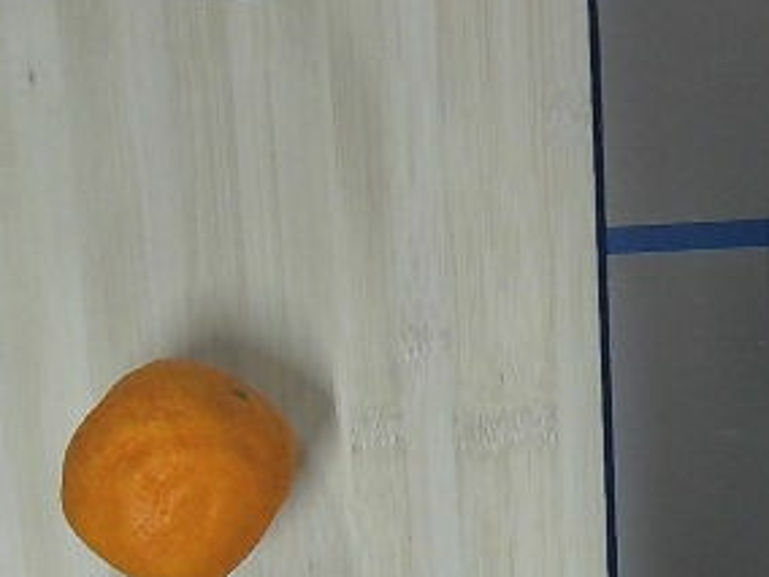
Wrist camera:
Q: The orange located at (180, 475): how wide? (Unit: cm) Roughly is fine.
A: 7 cm
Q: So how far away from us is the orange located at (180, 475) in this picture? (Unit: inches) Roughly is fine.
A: 16 in
